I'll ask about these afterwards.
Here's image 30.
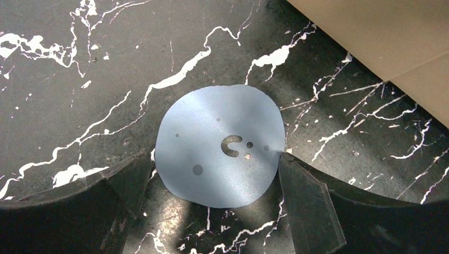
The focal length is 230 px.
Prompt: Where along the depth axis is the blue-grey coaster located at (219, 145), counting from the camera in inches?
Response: 6.0

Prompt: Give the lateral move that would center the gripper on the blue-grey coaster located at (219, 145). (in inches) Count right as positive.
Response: +0.2

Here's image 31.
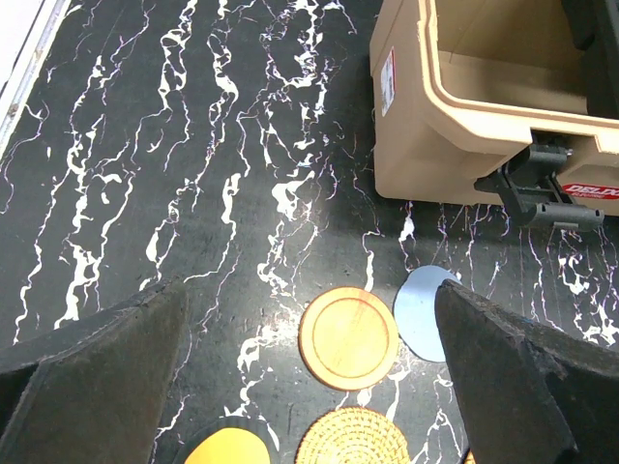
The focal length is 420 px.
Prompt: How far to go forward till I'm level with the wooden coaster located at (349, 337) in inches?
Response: 3.3

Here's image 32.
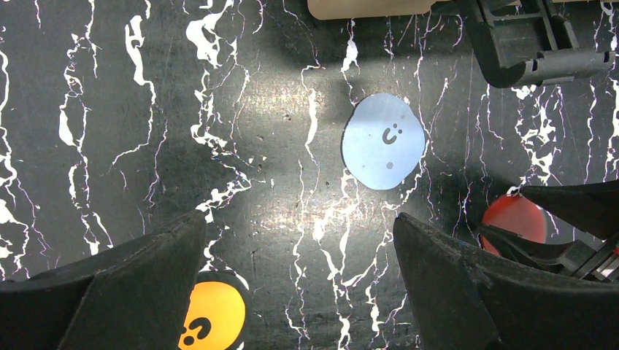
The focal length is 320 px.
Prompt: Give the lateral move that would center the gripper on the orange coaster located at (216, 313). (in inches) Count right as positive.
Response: -3.1

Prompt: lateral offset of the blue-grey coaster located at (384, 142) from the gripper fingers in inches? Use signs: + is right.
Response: +3.1

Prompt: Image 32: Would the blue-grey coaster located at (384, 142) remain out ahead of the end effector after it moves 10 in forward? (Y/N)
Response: N

